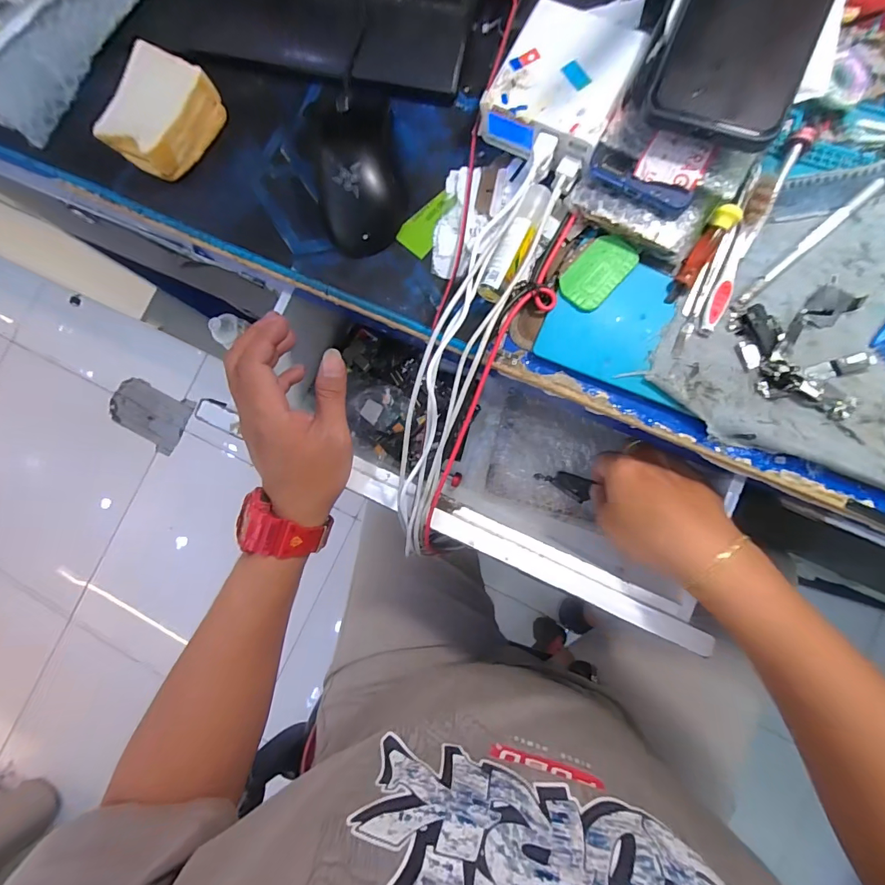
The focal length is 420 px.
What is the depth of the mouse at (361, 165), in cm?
32.4
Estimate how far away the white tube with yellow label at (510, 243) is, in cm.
30.6
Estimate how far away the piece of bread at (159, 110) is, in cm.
34.3
